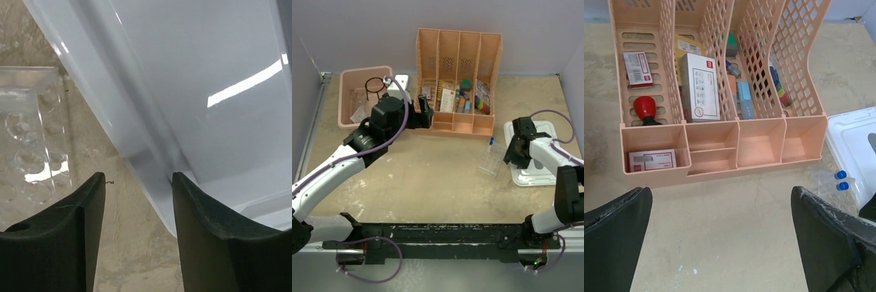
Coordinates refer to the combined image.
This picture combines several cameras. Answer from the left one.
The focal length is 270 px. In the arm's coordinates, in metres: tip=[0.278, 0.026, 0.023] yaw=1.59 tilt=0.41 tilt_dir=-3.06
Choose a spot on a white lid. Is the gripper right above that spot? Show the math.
White lid: at (219, 73)
Where the gripper would land: (138, 175)
Error right in the picture ≈ 0.037 m
Error up in the picture ≈ 0.058 m
Picture right, in the arm's axes = (cos(yaw), sin(yaw)) = (cos(1.59), sin(1.59)) = (-0.019, 1.000)
Picture up, in the arm's axes = (-sin(yaw), cos(yaw)) = (-1.000, -0.019)
Move = error right × picture right + error up × picture up = 0.037 × (-0.019, 1.000) + 0.058 × (-1.000, -0.019) = (-0.059, 0.036) m
Target = tip + move = (0.278, 0.026) + (-0.059, 0.036) = (0.219, 0.062) m
Distance to move = √((-0.059)² + 0.036²) = 0.069 m
Lined up (within 0.02 m)? 0.069 ≥ 0.02, so no
